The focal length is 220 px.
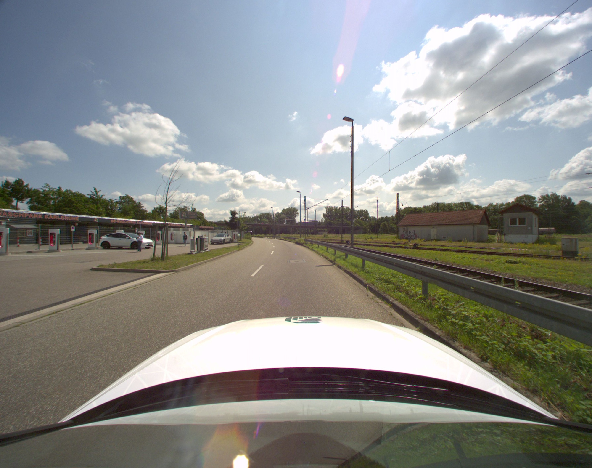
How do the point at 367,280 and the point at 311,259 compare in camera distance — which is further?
the point at 311,259

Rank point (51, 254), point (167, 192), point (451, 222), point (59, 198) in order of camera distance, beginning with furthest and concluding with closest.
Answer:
point (59, 198), point (451, 222), point (51, 254), point (167, 192)

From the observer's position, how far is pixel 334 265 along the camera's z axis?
1055 centimetres

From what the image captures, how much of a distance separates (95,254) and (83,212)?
5586 centimetres

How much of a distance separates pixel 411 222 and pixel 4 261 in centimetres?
5844

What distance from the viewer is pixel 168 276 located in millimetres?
8707

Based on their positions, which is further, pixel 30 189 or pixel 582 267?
pixel 30 189

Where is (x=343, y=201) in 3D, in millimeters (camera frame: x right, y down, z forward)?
(8861, -6380, 45708)

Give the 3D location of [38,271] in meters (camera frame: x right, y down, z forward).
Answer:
(-10.91, 1.60, 9.25)

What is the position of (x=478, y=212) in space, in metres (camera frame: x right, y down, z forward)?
(35.89, -3.99, 44.53)

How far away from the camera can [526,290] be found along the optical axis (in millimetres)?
6756

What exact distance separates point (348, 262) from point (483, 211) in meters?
49.2

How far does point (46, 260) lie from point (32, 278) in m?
7.58

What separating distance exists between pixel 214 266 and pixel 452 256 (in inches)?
558

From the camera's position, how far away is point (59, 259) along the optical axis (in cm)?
1348

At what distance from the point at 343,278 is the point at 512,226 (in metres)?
41.7

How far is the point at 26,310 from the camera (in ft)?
15.7

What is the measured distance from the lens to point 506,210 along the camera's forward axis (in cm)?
3491

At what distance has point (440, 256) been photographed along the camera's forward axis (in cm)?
1450

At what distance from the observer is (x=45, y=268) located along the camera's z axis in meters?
9.97

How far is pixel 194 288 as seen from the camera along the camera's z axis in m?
6.55

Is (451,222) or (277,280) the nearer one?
(277,280)

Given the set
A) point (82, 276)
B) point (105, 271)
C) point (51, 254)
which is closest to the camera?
point (82, 276)
